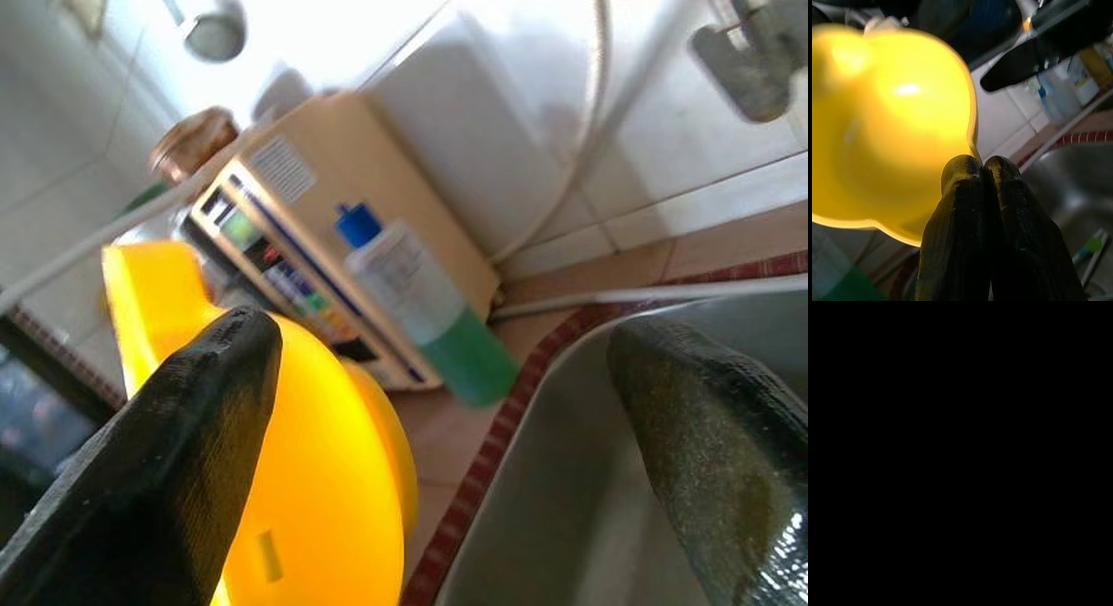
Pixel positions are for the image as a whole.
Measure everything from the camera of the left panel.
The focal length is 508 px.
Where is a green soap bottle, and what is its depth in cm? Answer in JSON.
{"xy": [422, 316], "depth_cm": 39.8}
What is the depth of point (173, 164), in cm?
54.0
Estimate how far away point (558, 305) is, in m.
0.470
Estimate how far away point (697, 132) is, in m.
0.381
